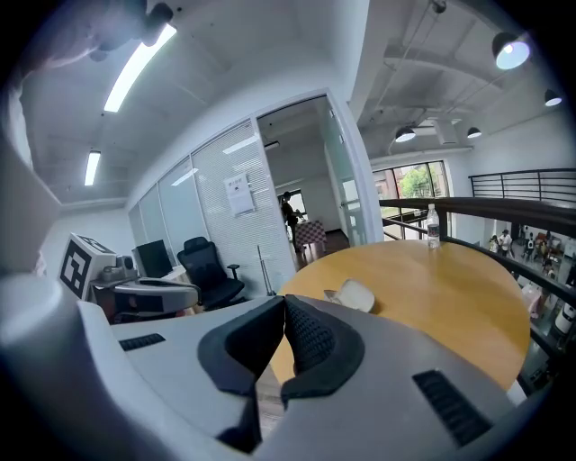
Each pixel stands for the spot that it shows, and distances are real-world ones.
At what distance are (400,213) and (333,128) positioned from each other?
4356 mm

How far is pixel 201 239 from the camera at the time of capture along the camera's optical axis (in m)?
1.630

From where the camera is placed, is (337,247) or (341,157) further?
(337,247)

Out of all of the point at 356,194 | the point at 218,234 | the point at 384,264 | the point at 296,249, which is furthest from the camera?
the point at 296,249

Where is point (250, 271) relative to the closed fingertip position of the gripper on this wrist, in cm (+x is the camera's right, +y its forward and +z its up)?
(-49.6, 165.0, -51.6)

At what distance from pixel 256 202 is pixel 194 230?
1.168m

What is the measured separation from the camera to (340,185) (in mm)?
1927

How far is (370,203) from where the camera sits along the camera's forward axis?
1255 millimetres

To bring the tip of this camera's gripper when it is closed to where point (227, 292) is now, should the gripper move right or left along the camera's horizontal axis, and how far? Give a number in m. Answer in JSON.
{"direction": "left", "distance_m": 0.680}

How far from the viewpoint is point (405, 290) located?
36.2 cm

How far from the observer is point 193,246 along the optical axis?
154.0 centimetres

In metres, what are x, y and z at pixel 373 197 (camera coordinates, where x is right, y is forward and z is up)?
(0.870, 1.235, 0.320)

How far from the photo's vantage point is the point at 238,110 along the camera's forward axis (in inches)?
53.85

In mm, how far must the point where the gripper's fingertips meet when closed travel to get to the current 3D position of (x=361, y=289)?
433

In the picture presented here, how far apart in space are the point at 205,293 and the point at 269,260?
35.40 inches

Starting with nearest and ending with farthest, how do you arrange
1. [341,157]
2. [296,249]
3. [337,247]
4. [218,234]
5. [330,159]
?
[341,157]
[218,234]
[330,159]
[337,247]
[296,249]

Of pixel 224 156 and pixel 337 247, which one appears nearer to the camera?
pixel 224 156

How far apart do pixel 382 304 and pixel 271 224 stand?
134.2 cm

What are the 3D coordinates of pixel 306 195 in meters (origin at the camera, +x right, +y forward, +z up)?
(0.605, 4.418, 1.102)

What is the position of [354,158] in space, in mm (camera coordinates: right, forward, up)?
(675, 1226, 728)

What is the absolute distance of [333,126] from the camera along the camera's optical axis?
4.504ft

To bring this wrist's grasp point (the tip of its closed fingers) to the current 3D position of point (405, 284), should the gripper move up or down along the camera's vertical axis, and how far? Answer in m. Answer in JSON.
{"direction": "down", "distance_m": 0.149}

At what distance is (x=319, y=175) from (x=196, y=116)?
354.3 cm

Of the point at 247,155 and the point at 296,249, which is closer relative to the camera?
the point at 247,155

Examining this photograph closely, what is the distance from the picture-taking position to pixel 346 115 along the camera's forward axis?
1138mm

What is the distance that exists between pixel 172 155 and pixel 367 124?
4907 millimetres

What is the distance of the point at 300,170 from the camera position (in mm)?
4036
